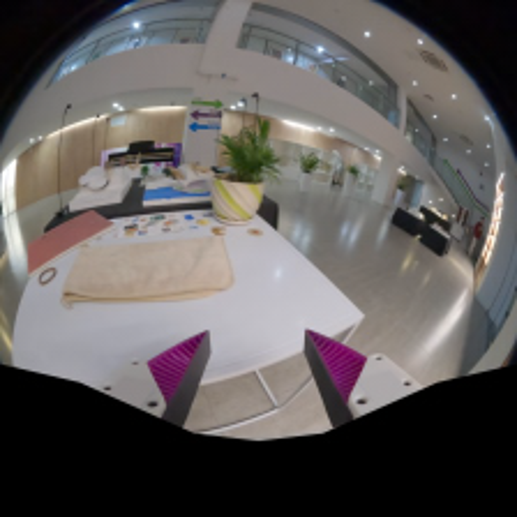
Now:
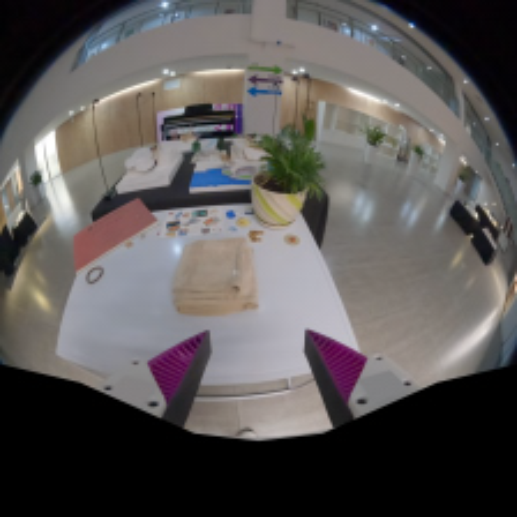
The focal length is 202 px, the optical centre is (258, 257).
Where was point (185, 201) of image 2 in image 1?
[140, 211]
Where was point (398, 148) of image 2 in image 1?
[332, 173]
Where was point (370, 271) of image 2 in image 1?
hidden
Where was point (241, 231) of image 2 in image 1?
[203, 229]
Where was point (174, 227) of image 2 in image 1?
[132, 229]
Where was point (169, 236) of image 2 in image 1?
[128, 236]
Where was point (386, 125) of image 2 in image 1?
[320, 152]
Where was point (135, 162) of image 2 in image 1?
[88, 179]
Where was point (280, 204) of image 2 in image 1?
[243, 195]
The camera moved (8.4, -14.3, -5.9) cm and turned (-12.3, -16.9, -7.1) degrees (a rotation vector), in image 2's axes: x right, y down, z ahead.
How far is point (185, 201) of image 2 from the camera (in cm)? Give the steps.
Same point in image 1: (140, 211)
Lens distortion: too large to triangulate
Depth ~ 83.7 cm
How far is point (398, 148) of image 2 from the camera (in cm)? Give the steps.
Same point in image 1: (332, 173)
Lens distortion: too large to triangulate
Depth ~ 470.4 cm
